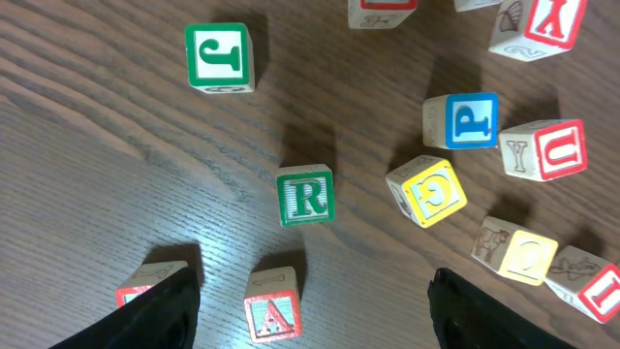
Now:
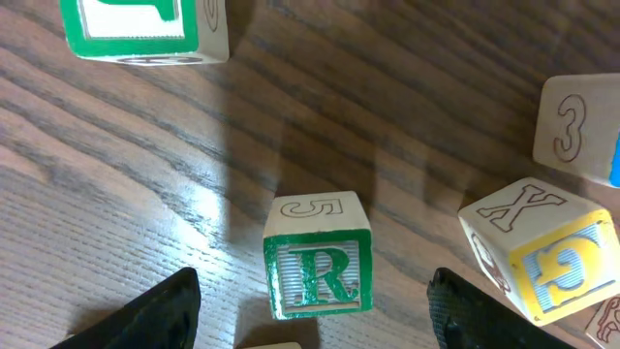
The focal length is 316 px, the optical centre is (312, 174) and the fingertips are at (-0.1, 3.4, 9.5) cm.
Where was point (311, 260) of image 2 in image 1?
[301, 189]
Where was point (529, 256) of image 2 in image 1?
[414, 186]
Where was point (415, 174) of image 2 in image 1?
[357, 153]
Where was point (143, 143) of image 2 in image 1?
[203, 137]
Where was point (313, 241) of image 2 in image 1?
[302, 178]
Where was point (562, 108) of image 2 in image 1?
[429, 114]
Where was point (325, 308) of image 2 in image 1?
[309, 218]
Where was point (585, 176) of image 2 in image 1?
[439, 146]
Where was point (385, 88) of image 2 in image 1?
[338, 106]
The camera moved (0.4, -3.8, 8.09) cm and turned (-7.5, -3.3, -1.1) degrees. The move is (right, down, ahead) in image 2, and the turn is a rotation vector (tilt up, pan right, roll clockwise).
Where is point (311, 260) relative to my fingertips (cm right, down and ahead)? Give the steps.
In image 1: (301, 189)
Lens distortion: small
Corrected for the turn = (301, 189) rotated by (7.5, 3.3, 1.1) degrees = (319, 148)
Disparity in y = 148 − 260 = -112 px
Pixels from centre = 148 − 174 = -26 px
Depth = (focal length × move down − pixels from centre × move ahead) / disparity = (316 × (-3.8) − (-26) × 8.09) / (-112) = (-1200.8 − (-210.34)) / (-112) = -990.46 / (-112) = 8.8 cm
Right of the camera = (x − centre x) × depth / focal length = (311 − 312) × 8.8 / 316 = 0.0 cm
Down from the camera = (y − centre y) × depth / focal length = (260 − 174) × 8.8 / 316 = 2.4 cm
From the fingertips = (right, down, depth) − fingertips = (0.0, 2.4, 8.8) − (-0.1, 3.4, 9.5) = (0.1, -1.0, -0.7) cm
Would closing now pinch that exact spot? maybe
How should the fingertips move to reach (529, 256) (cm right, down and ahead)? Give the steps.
In image 1: (414, 186)
Lens distortion: small
Corrected for the turn = (414, 186) rotated by (7.5, 3.3, 1.1) degrees = (435, 147)
Disparity in y = 147 − 256 = -109 px
Pixels from centre = 147 − 174 = -27 px
Depth = (focal length × move down − pixels from centre × move ahead) / disparity = (316 × (-3.8) − (-27) × 8.09) / (-109) = (-1200.8 − (-218.43)) / (-109) = -982.37 / (-109) = 9.0 cm
Right of the camera = (x − centre x) × depth / focal length = (529 − 312) × 9.0 / 316 = 6.2 cm
Down from the camera = (y − centre y) × depth / focal length = (256 − 174) × 9.0 / 316 = 2.3 cm
From the fingertips = (right, down, depth) − fingertips = (6.2, 2.3, 9.0) − (-0.1, 3.4, 9.5) = (6.3, -1.1, -0.5) cm
Would closing now pinch that exact spot? no
